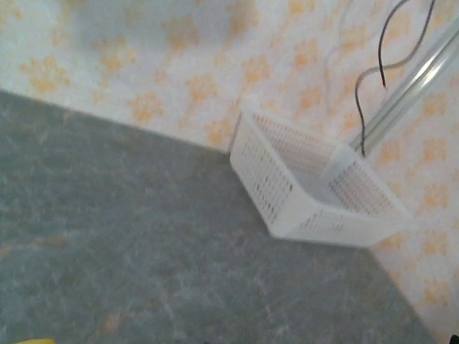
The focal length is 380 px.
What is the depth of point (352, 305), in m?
0.59
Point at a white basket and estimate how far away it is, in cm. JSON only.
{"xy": [306, 172], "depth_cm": 83.9}
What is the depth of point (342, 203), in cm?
83.3
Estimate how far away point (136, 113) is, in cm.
59.1
